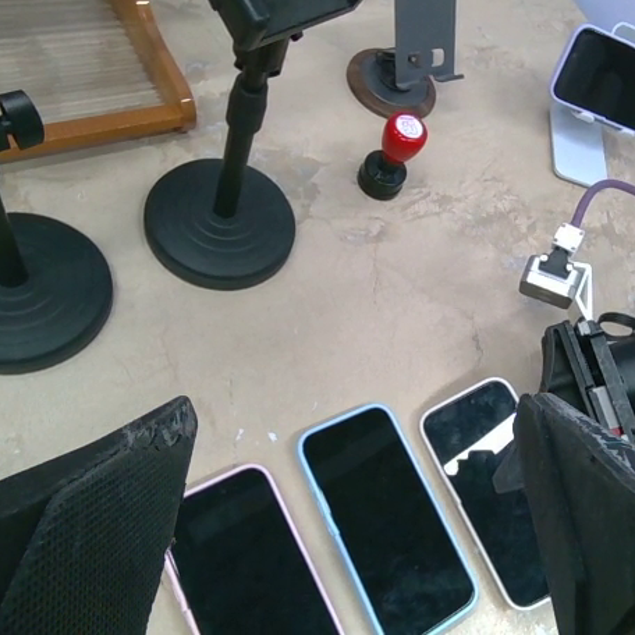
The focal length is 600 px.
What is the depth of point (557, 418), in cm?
12.9
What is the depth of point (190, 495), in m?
0.357
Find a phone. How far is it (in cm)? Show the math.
Position in the image: (375, 499)
Edge pixels: (338, 547), (436, 501)
Apparent span = √((436 − 338)² + (547 − 501)²) = 108 px
True span ≈ 7.4 cm
Depth = focal length × true span ÷ apparent span = 600 × 7.4 ÷ 108 = 41.1 cm
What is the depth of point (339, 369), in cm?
44.4
